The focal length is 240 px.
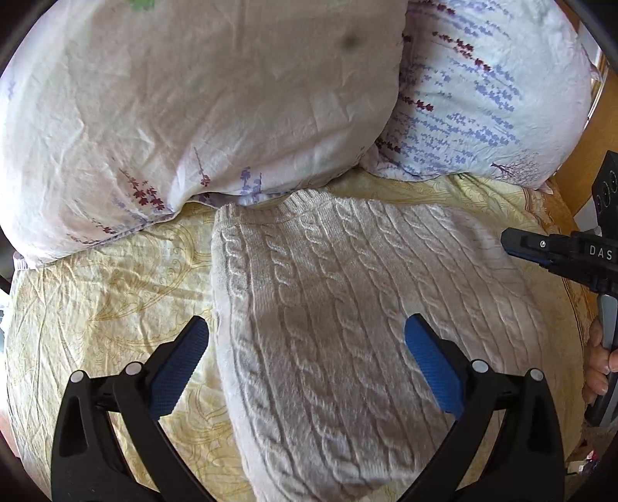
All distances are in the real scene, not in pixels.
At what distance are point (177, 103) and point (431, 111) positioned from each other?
24.0 cm

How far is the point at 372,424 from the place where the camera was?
0.095 metres

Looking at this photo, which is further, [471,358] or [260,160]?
[260,160]

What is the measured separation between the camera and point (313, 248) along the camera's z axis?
17.0 centimetres

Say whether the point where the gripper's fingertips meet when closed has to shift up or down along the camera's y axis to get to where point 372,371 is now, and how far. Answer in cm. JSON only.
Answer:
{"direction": "down", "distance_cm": 2.9}

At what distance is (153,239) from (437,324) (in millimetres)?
255

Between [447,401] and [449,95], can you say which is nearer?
[447,401]

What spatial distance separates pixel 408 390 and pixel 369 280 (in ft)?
0.238

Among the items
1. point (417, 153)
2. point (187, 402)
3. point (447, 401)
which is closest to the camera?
point (447, 401)

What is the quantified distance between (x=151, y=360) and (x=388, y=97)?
9.86 inches

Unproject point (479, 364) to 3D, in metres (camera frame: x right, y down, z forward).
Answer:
(0.062, 0.040, 0.061)

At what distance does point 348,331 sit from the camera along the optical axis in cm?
12.5

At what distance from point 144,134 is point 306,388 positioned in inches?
6.95

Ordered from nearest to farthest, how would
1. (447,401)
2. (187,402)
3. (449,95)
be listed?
(447,401) < (187,402) < (449,95)

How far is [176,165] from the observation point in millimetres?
146

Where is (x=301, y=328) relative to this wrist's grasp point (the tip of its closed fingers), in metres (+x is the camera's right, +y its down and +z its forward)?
(-0.003, 0.006, -0.008)

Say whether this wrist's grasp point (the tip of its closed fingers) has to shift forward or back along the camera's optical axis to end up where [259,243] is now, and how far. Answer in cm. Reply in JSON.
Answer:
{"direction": "forward", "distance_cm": 3.7}

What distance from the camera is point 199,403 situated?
134 mm

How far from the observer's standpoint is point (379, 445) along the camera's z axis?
0.088m

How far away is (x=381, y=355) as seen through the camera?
0.387 ft

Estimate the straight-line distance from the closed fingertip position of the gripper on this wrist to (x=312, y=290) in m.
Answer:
0.016

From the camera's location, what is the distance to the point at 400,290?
141 mm

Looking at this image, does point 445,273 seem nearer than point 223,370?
No

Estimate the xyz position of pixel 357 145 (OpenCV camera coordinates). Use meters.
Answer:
(0.046, -0.099, 0.200)

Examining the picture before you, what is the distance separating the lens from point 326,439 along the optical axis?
0.090m

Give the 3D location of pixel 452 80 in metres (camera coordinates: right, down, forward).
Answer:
(0.147, -0.175, 0.159)
